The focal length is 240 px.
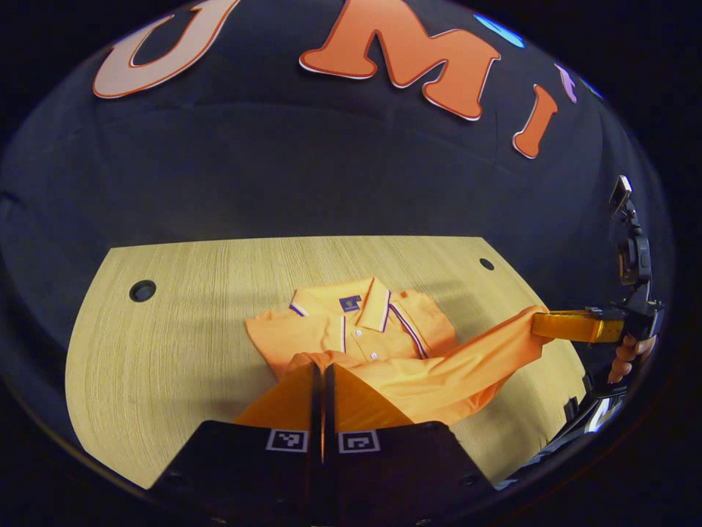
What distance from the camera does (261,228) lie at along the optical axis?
45.8cm

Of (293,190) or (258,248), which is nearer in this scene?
(293,190)

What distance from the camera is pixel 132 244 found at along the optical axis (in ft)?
1.168

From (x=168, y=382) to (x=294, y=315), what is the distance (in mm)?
228

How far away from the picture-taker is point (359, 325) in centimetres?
36.4

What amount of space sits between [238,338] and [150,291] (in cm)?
21.2

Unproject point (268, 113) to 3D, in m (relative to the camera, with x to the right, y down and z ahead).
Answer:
(-0.108, -0.245, 0.255)

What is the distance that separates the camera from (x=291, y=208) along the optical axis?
43.3 cm

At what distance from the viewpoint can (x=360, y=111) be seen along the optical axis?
0.293 meters

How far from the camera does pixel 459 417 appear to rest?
0.235 meters

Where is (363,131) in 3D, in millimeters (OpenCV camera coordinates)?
(27, -243, 325)

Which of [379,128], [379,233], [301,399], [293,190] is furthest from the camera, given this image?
[379,233]

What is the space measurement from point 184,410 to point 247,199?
1.320ft

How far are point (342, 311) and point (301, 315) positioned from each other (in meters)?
0.070

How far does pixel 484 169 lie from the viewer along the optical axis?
17.34 inches

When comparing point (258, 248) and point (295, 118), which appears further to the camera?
point (258, 248)

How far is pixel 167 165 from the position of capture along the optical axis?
0.258 metres

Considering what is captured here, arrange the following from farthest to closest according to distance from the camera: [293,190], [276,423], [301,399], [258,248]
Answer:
1. [258,248]
2. [293,190]
3. [301,399]
4. [276,423]

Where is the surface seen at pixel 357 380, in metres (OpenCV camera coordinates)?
(0.006, 0.077, 0.121)

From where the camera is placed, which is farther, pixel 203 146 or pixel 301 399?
pixel 203 146

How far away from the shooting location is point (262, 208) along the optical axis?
414 mm

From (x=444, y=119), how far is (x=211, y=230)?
52.4cm

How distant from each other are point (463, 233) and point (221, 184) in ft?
2.192
